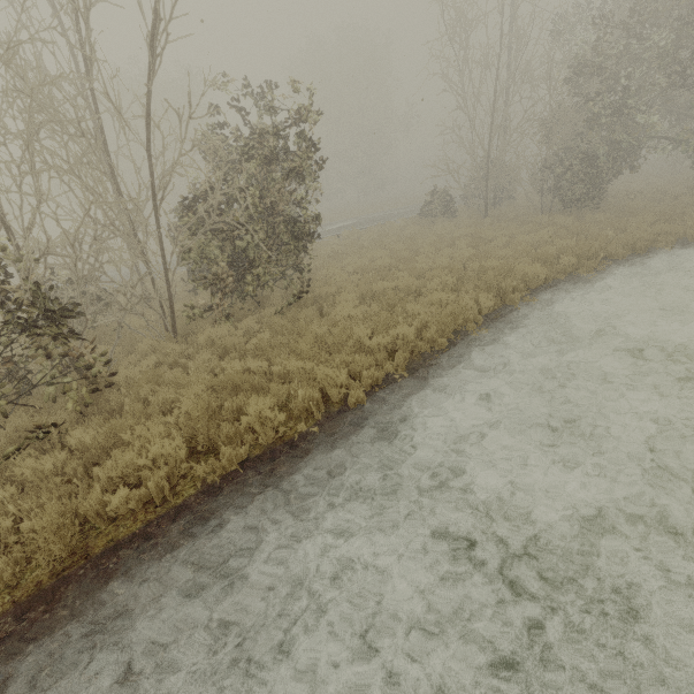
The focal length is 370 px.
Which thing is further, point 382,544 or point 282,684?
point 382,544

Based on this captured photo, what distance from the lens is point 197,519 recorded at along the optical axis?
4.40 meters

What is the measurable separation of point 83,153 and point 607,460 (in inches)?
359

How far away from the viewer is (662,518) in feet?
12.9

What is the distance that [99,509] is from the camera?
4.44 meters

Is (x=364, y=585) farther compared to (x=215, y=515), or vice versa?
(x=215, y=515)

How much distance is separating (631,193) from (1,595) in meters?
24.8

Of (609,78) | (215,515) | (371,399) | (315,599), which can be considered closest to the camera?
(315,599)

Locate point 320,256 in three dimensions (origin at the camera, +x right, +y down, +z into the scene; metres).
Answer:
(-1.15, -3.96, 15.87)

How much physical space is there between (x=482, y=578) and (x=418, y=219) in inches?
872

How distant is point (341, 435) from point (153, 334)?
6.79m

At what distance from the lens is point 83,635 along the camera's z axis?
3446 mm

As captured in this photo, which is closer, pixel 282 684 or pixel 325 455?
pixel 282 684

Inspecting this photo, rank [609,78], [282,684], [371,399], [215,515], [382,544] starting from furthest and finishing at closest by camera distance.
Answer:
[609,78]
[371,399]
[215,515]
[382,544]
[282,684]

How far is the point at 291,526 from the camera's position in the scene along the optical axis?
4231 mm

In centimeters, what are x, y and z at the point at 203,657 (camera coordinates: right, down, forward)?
(-122, 263, 320)

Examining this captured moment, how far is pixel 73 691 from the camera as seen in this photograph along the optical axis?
309 centimetres

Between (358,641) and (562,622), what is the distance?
5.76 ft

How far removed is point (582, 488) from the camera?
14.2ft

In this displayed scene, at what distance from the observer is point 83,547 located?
4.23 m

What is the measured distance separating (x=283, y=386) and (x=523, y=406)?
12.7 ft

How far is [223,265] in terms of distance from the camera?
8510 mm
